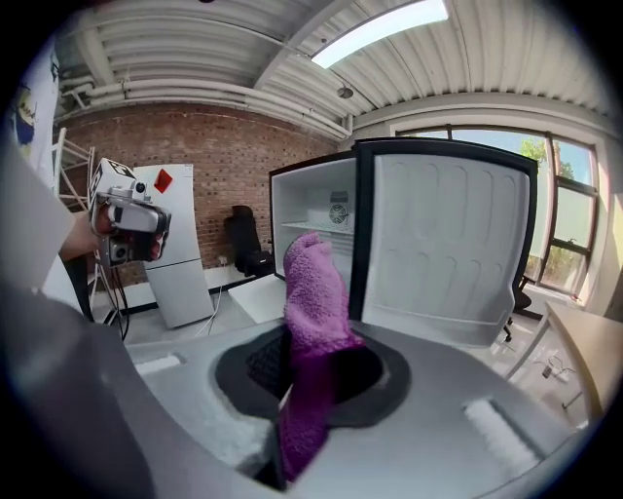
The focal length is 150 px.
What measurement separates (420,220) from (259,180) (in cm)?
199.7

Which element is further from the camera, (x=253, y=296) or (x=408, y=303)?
(x=253, y=296)

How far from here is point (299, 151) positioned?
203.9 centimetres

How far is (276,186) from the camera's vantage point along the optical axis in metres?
0.542

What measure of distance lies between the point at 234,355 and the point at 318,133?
2867 millimetres

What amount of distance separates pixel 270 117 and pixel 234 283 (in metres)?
2.379

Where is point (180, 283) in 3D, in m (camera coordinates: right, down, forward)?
(-1.164, 0.311, 0.991)

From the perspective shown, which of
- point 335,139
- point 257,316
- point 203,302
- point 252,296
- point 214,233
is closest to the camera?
point 257,316

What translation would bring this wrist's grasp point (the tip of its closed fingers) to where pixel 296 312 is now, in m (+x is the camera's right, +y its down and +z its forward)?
(-0.004, -0.013, -0.020)

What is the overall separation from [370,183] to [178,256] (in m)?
1.429

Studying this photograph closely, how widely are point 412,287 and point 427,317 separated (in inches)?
3.31

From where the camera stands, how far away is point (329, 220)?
0.620 m

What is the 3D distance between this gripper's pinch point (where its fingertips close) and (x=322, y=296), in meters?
0.031

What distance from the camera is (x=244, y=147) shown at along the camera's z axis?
1546 millimetres

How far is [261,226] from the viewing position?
197.1 cm

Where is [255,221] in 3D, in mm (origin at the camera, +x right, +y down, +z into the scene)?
(-804, -351, 1897)

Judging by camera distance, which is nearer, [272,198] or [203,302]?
[272,198]

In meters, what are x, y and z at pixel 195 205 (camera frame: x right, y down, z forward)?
(-1.363, -0.483, 1.365)

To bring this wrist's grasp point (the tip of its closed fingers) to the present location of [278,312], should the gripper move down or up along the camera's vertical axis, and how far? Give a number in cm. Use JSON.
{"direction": "down", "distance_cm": 16.8}

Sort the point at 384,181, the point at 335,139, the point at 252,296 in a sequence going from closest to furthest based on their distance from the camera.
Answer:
the point at 384,181
the point at 252,296
the point at 335,139

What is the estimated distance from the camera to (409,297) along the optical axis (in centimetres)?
28.6

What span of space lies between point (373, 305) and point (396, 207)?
22.9 centimetres

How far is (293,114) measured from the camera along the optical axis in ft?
5.145

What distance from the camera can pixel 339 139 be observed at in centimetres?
234.4

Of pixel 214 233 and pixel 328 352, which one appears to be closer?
pixel 328 352

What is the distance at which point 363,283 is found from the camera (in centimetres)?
31.6

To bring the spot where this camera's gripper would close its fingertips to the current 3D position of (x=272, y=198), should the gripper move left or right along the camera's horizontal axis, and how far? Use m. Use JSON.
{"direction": "left", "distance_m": 0.161}
